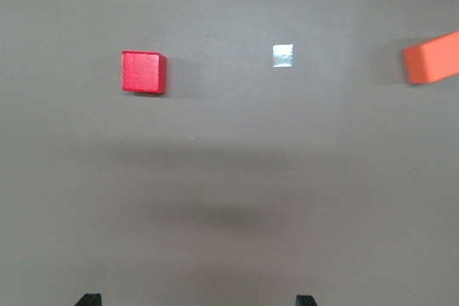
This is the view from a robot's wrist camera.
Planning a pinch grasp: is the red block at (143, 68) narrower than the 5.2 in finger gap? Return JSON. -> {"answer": true}
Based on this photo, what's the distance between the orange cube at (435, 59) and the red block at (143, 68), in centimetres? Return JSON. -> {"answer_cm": 37.1}
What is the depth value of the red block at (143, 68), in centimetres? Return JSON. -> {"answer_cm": 42.4}
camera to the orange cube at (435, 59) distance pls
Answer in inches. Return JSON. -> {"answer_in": 16.2}
